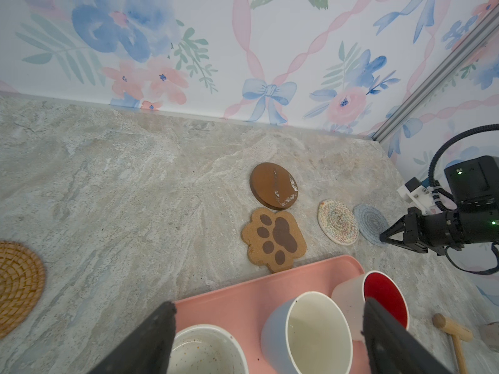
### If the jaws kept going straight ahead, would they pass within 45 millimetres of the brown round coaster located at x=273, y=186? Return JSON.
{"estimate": false}

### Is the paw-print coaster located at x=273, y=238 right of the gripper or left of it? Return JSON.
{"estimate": "right"}

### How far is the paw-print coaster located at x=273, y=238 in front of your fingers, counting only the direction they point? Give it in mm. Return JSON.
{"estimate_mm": 234}

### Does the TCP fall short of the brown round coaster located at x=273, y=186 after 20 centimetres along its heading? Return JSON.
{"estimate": true}

